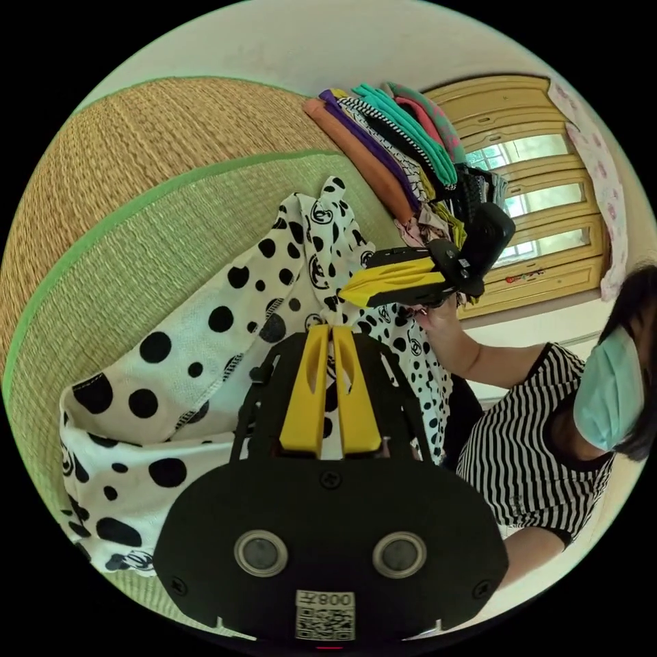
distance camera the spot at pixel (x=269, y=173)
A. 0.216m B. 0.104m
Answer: A. 0.216m
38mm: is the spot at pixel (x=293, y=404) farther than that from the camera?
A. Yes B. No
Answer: A. Yes
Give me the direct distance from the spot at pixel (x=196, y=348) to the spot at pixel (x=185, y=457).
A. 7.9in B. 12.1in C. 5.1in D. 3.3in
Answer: D. 3.3in
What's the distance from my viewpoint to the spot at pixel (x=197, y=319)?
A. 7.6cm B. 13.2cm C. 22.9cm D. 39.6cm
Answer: B. 13.2cm
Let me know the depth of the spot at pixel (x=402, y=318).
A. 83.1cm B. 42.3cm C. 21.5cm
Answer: B. 42.3cm
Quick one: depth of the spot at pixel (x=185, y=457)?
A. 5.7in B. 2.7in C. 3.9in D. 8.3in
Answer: C. 3.9in
